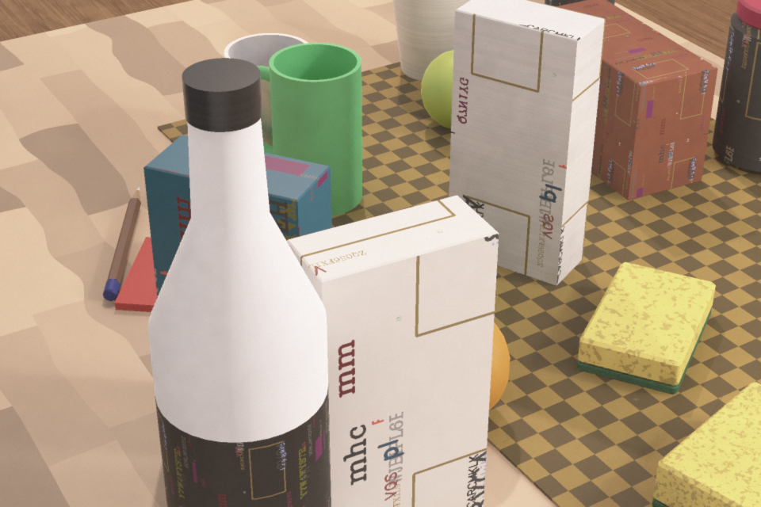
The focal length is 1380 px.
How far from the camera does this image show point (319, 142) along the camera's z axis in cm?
98.2

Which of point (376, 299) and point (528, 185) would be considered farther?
point (528, 185)

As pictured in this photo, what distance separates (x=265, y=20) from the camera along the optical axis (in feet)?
4.350

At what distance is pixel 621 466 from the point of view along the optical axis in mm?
786

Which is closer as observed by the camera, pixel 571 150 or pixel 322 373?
pixel 322 373

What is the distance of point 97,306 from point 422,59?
408mm

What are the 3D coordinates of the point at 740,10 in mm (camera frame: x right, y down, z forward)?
(266, -180, 1023)

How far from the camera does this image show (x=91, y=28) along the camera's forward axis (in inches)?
51.49

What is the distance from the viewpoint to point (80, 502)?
0.764 metres

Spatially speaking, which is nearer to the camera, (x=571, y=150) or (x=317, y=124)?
(x=571, y=150)

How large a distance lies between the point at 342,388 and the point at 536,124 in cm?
30.0

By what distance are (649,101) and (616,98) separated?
0.097ft

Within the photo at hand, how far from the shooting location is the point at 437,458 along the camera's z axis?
0.709m

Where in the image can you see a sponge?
(646, 328)

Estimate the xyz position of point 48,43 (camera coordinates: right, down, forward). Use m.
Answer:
(-0.307, -0.195, 1.280)

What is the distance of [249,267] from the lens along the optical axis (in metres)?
0.553

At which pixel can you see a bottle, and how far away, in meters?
(237, 323), 0.556 meters

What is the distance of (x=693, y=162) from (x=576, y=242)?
0.510 ft

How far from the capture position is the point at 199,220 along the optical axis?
551 mm
